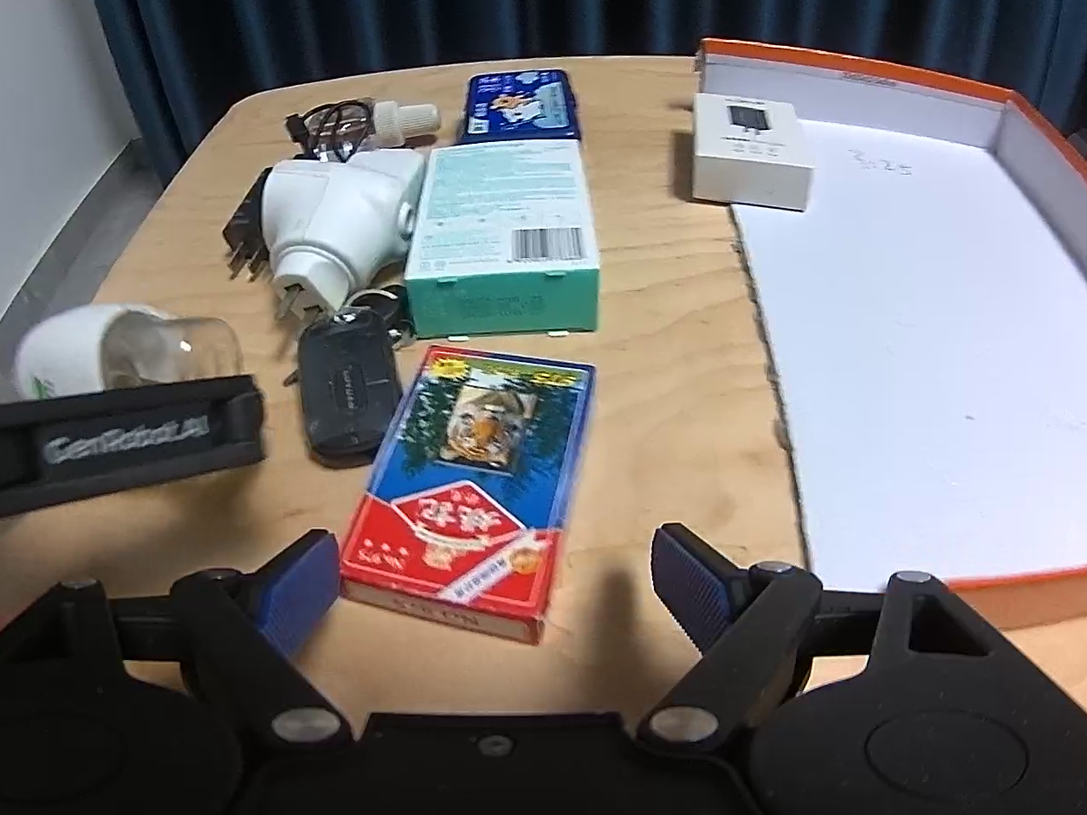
### Does nudging the black key fob on its left side, as the camera sees it, move it closer or farther, relative to the orange-edged white box lid?
closer

### Which half of the photo could you skip when looking for the small white charger box at pixel x=752, y=162, left or right?
left

### If a laser pointer's dot moved from the orange-edged white box lid to the white adapter on a screen displaying this picture, would it travel right or left?
left

### Would the black key fob get closer to the centre if the camera's view shifted left?
yes

### Could the gripper sweep through the whole left half of the photo and hit the white adapter?
yes

